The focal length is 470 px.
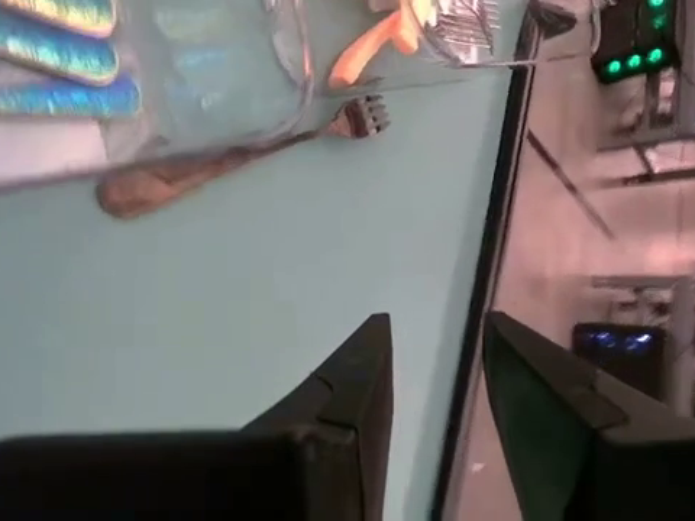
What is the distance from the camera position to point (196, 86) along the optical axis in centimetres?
24.7

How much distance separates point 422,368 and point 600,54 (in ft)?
11.662

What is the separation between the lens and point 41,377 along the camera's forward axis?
0.662 ft

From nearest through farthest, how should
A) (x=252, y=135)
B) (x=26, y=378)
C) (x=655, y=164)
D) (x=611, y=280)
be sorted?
1. (x=26, y=378)
2. (x=252, y=135)
3. (x=611, y=280)
4. (x=655, y=164)

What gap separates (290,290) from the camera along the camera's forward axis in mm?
284

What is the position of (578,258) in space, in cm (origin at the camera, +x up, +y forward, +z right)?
(1.4, 272.3, 140.1)

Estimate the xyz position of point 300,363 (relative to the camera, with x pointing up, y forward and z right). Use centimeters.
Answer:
(-6.3, 28.8, -2.8)

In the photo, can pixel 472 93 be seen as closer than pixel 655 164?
Yes

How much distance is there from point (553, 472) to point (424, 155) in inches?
13.12

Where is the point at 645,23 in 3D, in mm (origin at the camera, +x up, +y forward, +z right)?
(1592, 2956, 1998)

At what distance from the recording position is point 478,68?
433mm

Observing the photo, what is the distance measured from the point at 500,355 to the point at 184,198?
19.8 centimetres

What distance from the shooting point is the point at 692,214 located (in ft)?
13.030

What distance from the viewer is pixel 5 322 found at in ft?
0.638

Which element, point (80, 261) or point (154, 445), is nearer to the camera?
point (154, 445)

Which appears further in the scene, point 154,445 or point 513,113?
point 513,113

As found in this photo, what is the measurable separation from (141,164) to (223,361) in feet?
0.349

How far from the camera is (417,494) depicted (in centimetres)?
35.9

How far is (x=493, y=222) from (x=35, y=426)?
362mm

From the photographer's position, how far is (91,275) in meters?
0.215

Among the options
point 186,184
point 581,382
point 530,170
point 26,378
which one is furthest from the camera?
point 530,170

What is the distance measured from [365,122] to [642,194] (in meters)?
4.143

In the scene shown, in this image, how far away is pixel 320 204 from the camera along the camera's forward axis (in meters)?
0.301
